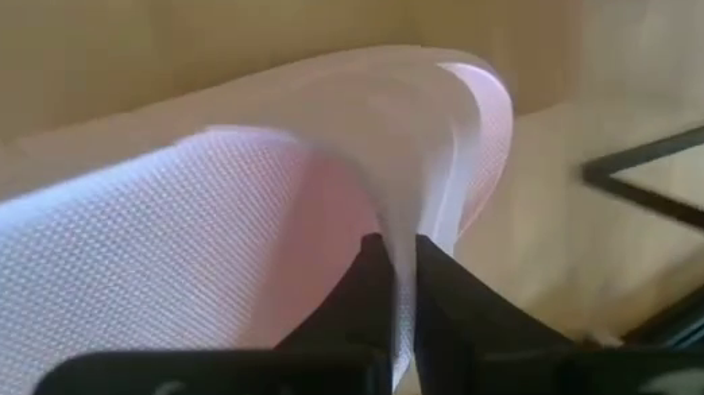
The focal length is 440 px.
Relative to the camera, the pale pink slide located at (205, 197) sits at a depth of 15.1 cm.
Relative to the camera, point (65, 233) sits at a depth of 13.7 cm.
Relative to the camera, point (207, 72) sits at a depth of 15.2 cm.
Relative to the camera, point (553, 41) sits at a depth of 21.1 cm.
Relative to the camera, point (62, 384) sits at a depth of 3.6 cm.
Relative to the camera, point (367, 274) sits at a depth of 8.0 cm.
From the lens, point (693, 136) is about 28.5 cm away.
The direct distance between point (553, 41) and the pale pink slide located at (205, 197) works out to 17.9 cm.
